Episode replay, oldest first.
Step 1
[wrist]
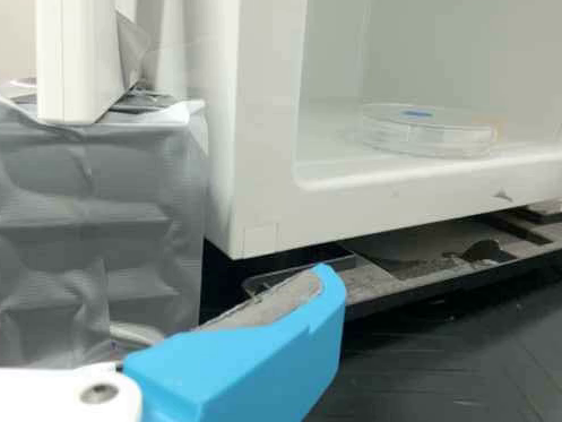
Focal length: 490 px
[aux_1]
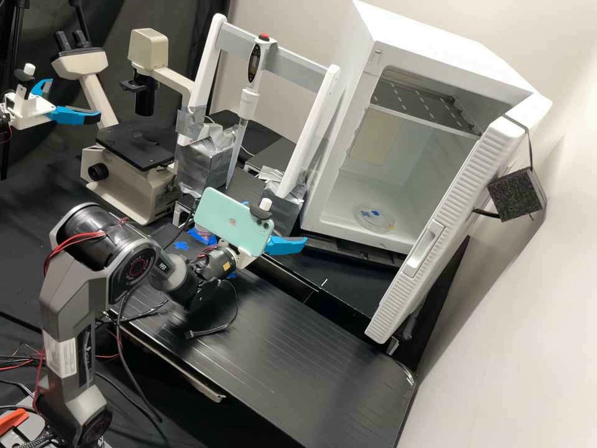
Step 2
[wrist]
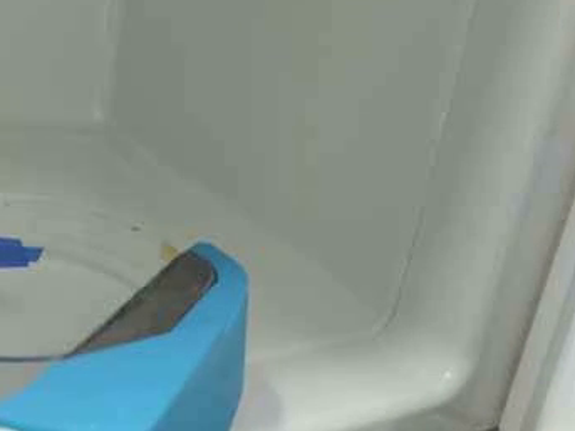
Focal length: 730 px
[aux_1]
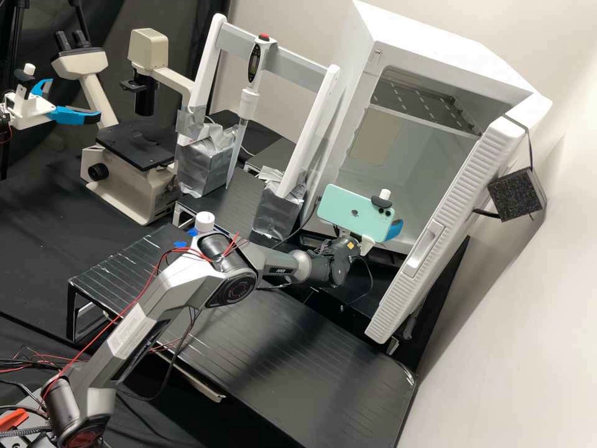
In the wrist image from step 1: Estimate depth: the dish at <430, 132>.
That's 31.8 cm.
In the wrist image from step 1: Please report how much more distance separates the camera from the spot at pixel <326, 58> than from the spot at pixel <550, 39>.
About 15.2 cm further away.
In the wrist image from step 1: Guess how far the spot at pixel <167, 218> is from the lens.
It's about 20.0 cm away.
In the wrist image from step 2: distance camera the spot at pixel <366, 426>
Close to 20.5 cm.
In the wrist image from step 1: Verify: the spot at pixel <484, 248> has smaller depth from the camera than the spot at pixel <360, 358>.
no
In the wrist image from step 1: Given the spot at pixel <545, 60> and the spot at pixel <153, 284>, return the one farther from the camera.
the spot at pixel <545, 60>
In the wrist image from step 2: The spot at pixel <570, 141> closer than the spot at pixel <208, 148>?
yes
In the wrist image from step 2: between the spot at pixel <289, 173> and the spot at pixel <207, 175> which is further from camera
I'd go with the spot at pixel <207, 175>.
